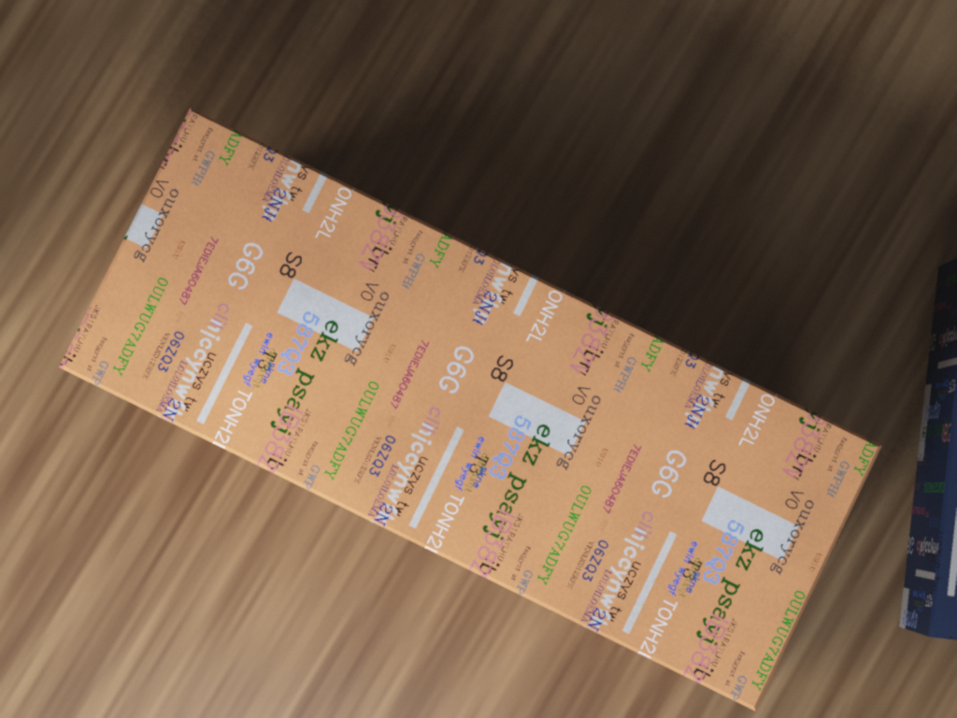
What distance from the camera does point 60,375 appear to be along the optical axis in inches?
20.65

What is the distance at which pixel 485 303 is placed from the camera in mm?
428

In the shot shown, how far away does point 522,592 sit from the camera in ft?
1.391

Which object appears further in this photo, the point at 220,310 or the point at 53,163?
the point at 53,163

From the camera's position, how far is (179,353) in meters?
0.427

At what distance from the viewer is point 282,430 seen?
426 mm

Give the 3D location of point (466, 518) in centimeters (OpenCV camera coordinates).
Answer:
(-0.3, 3.6, 42.5)

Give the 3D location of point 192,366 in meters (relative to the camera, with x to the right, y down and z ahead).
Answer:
(-0.065, 0.002, 0.427)

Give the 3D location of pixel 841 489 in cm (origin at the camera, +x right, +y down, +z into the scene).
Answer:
(8.2, 2.9, 42.6)

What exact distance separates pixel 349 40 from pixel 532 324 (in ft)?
0.460

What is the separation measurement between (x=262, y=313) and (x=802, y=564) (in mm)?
134

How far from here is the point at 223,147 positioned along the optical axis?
43.0 cm

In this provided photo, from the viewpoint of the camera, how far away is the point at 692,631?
0.423m

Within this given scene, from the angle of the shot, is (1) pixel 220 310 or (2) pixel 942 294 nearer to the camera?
(1) pixel 220 310

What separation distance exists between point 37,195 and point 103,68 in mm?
40

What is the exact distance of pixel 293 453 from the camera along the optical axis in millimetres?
426

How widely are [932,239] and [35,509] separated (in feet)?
0.854

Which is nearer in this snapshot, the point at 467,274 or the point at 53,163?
the point at 467,274

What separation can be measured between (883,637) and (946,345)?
0.271 ft

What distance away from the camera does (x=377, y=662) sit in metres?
0.520

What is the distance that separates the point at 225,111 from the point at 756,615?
0.212 meters
